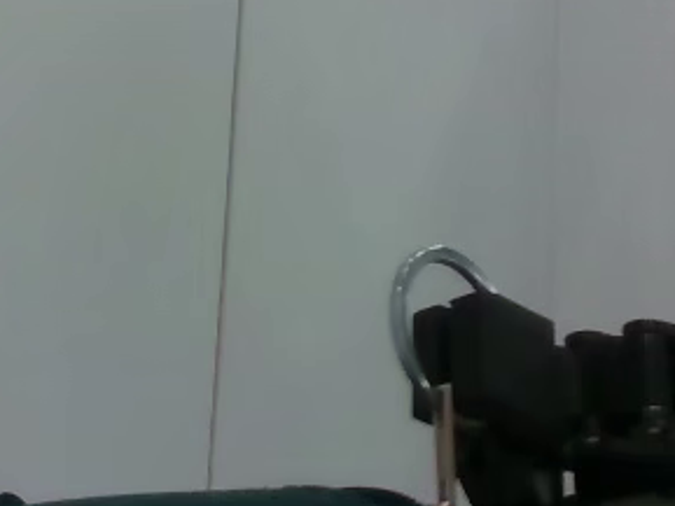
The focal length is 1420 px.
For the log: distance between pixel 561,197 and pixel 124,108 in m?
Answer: about 0.408 metres
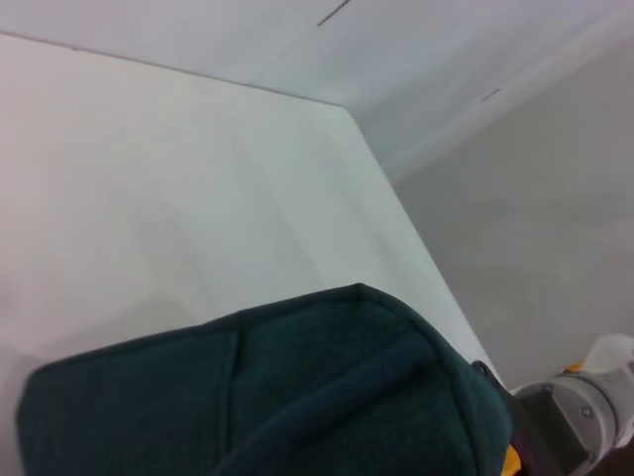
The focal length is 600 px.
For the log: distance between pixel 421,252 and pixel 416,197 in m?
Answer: about 0.655 metres
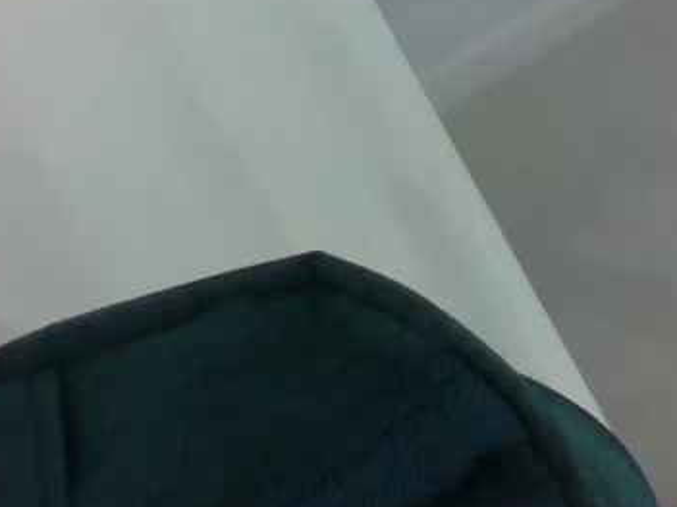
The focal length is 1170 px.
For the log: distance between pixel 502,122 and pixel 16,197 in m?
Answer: about 1.112 metres
